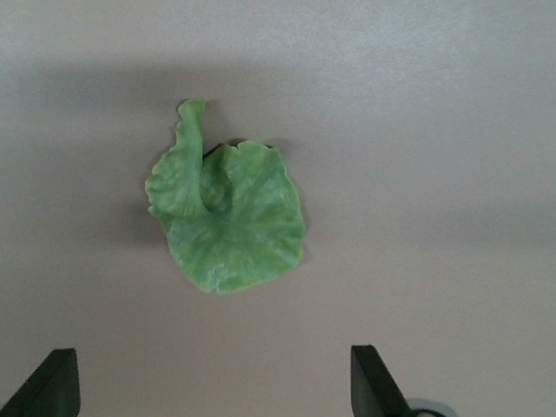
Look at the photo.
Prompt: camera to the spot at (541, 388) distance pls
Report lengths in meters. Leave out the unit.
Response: 0.369

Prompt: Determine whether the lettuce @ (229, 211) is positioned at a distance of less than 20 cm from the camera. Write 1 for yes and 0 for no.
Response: 0

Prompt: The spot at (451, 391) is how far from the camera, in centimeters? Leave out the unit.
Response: 36.9

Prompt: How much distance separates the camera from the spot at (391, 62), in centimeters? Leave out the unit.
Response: 29.5

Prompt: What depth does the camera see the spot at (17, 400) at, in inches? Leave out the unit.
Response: 4.5

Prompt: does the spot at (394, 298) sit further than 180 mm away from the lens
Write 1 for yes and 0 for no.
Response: 1

